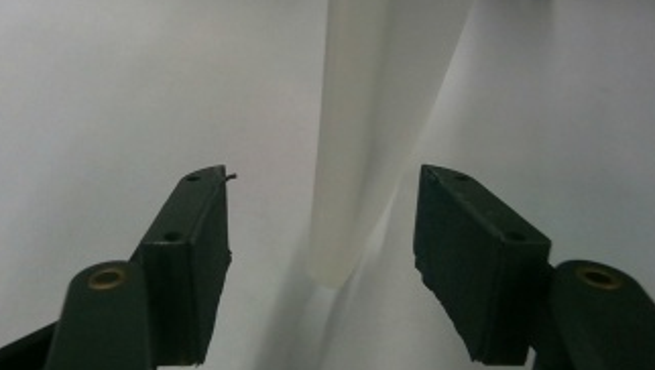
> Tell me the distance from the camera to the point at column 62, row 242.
~0.152 metres
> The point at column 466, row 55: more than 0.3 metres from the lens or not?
no
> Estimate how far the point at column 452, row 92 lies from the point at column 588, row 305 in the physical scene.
~0.144 metres
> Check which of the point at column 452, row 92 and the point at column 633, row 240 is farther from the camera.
the point at column 452, row 92
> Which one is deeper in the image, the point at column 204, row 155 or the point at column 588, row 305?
the point at column 204, row 155
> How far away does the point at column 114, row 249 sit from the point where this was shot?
~0.152 metres
